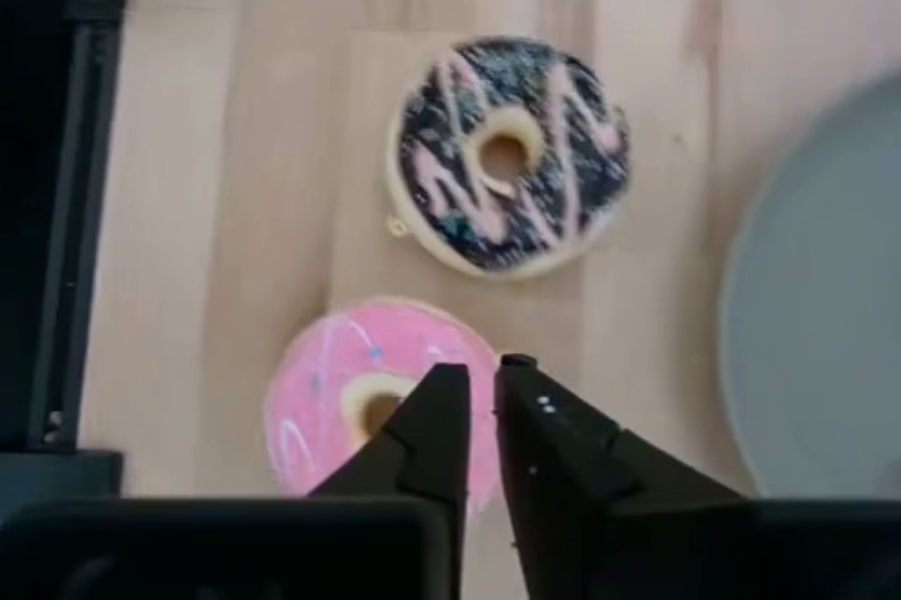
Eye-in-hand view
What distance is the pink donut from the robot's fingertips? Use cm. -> 8.4 cm
